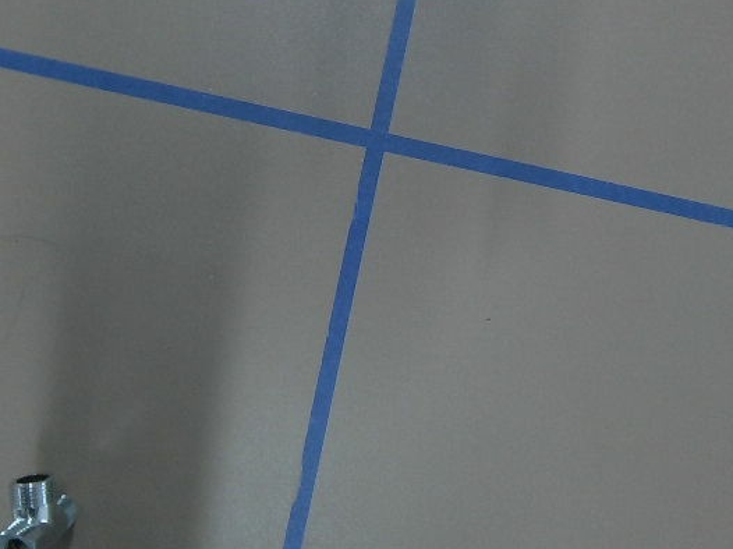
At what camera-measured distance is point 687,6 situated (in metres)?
0.37

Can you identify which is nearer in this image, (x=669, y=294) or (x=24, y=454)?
(x=24, y=454)

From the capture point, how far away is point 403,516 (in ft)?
1.19

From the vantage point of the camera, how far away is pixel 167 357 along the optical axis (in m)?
0.35

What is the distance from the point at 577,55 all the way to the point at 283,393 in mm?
251

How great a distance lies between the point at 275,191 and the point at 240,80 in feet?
0.20

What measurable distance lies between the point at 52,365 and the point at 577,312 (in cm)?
29.2

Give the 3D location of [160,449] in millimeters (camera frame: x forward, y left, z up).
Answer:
(350, 113, -96)

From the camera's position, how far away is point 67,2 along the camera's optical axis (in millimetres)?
338

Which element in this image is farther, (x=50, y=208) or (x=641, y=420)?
(x=641, y=420)

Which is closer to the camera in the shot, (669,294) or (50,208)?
(50,208)

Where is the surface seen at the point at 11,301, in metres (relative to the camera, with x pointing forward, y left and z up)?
(0.340, 0.189, -0.015)

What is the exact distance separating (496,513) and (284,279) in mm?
181

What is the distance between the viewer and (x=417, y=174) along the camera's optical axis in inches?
14.10

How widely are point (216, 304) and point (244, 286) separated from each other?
1.8cm

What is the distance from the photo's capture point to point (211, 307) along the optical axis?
0.35 metres

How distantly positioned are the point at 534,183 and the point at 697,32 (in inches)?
5.05

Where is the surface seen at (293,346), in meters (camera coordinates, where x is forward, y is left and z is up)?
(0.355, 0.040, -0.040)

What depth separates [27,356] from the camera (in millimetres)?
342

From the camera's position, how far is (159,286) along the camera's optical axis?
13.66 inches

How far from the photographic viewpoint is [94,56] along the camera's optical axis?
340 mm
